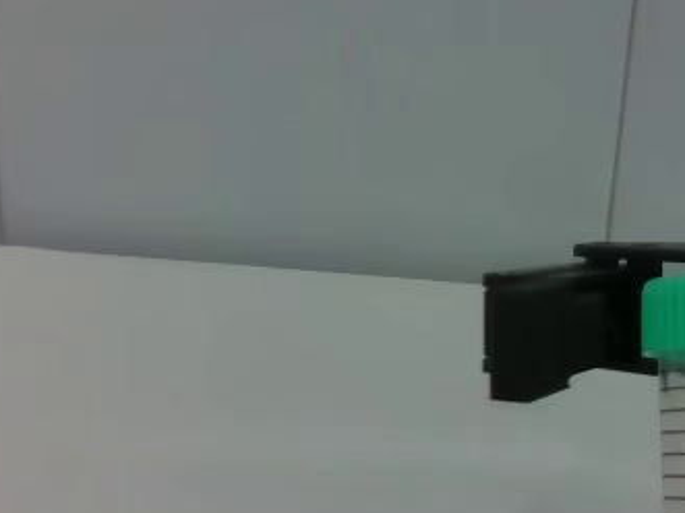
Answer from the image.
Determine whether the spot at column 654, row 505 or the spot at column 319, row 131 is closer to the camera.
spot at column 654, row 505
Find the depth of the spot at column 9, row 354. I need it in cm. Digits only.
65.3
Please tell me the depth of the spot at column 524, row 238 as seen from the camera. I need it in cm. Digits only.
77.0
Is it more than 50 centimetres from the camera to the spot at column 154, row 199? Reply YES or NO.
YES
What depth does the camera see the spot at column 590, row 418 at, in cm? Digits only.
61.5
